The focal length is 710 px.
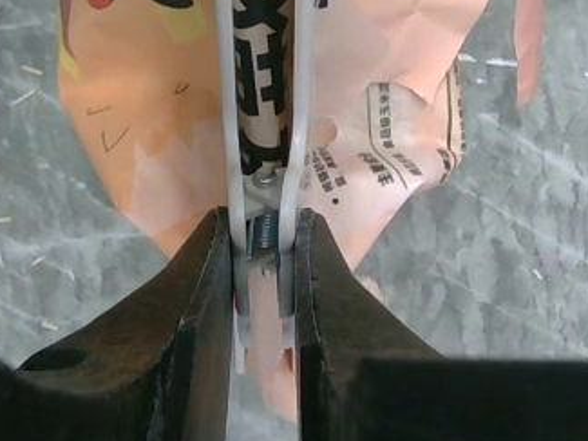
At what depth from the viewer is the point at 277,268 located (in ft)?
0.469

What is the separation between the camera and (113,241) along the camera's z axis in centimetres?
29.2

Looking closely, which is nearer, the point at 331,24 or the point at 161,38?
the point at 331,24

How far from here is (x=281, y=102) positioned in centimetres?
13.5

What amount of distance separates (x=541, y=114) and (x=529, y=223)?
0.147ft

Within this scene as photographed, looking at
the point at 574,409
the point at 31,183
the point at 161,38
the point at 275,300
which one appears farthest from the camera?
the point at 31,183

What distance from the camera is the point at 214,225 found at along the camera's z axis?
0.132 metres

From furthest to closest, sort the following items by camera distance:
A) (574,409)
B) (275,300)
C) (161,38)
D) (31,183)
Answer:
(31,183) → (161,38) → (275,300) → (574,409)

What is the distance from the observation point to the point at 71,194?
0.287m

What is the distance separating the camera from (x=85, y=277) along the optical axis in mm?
295

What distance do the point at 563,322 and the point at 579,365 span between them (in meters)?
0.289

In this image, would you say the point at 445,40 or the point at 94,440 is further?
the point at 445,40

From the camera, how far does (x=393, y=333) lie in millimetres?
86

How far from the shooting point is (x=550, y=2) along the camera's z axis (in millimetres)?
273

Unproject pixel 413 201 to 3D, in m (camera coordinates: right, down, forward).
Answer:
(0.048, -0.008, 0.290)

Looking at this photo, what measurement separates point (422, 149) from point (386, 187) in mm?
19

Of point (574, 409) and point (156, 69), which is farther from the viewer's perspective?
point (156, 69)

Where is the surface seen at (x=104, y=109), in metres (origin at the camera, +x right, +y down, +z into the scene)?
(-0.055, -0.032, 0.205)

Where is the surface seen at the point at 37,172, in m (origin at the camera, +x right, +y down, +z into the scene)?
(-0.103, -0.019, 0.285)

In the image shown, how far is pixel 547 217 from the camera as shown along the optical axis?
293mm

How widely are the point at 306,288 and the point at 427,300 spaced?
0.208m

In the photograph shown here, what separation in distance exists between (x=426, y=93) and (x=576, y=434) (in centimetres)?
17.6

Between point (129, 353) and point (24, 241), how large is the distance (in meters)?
0.233
